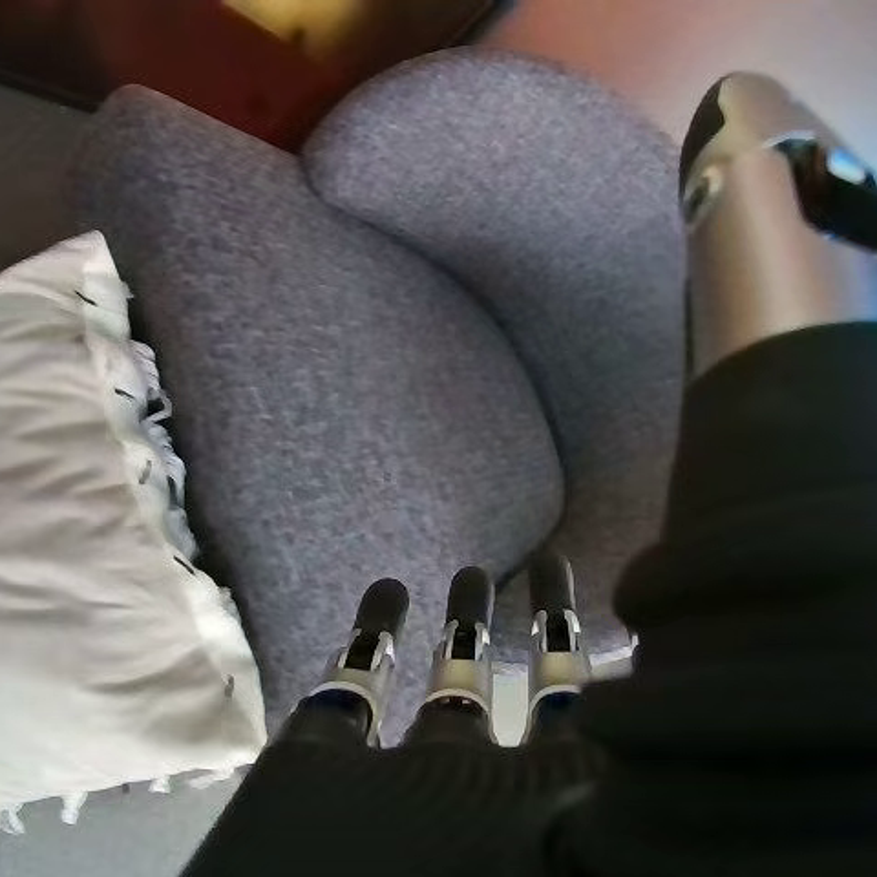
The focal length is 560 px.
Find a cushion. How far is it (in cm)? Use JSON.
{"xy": [57, 567], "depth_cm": 33.9}
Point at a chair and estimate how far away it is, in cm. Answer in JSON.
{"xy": [388, 364], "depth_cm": 58.1}
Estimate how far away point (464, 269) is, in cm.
82.9
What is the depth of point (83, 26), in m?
0.83
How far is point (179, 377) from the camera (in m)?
0.45
